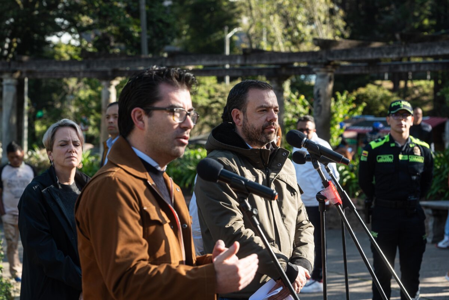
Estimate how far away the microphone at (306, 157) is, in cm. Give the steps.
Edge pixels: (292, 161), (332, 161)
Actual span parallel to the image plane ≈ 26.3 cm
Span in pixels = 332 - 292 = 40 px
Focal length ≈ 550 px
Distance from the camera = focal length · actual span / span in pixels = 550 · 26.3 / 40 = 361.6 cm
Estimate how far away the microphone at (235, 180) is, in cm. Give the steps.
Edge pixels: (198, 162), (274, 200)
Actual span parallel to the image plane ≈ 35.7 cm
Span in pixels = √((274 - 198)² + (200 - 162)²) = 85 px
Distance from the camera = focal length · actual span / span in pixels = 550 · 35.7 / 85 = 231.0 cm
